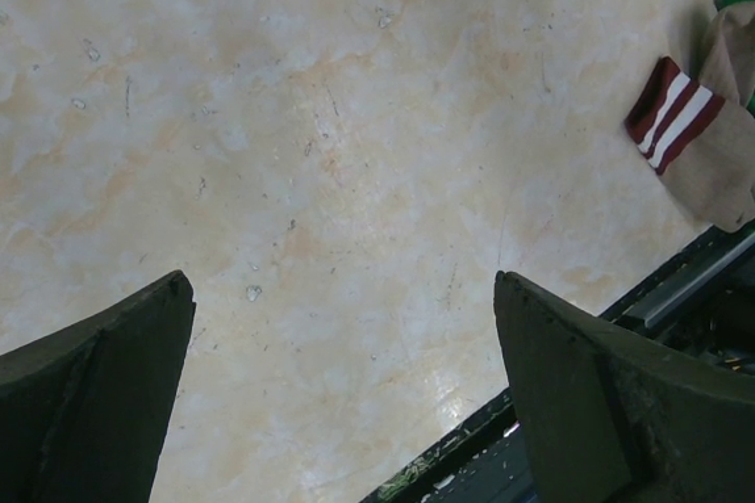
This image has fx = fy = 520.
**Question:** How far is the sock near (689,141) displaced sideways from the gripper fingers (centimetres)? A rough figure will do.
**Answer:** right: 26 centimetres

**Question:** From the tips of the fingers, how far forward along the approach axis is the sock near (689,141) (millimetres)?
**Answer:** around 216 millimetres

